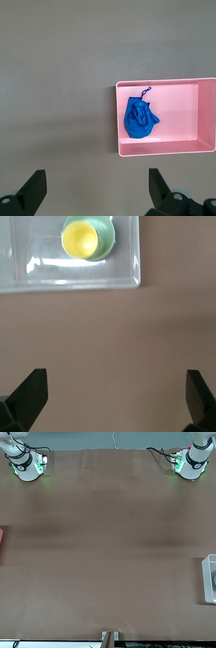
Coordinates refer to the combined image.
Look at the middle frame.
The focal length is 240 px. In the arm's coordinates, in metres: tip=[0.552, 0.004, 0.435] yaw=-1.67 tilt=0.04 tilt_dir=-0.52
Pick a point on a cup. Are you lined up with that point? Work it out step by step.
Cup: at (80, 240)
Where the gripper would land: (125, 311)
Error right in the image: about -0.090 m
Error up in the image: about 0.165 m
Image right, in the arm's axes = (cos(yaw), sin(yaw)) = (cos(-1.67), sin(-1.67)) = (-0.099, -0.995)
Image up, in the arm's axes = (-sin(yaw), cos(yaw)) = (0.995, -0.099)
Move = error right * image right + error up * image up = -0.090 * (-0.099, -0.995) + 0.165 * (0.995, -0.099) = (0.173, 0.073) m
Goal = tip + move = (0.552, 0.004) + (0.173, 0.073) = (0.725, 0.077) m
Distance to move = sqrt(0.173^2 + 0.073^2) = 0.188 m
Lined up (within 0.02 m)? 0.188 >= 0.02, so no
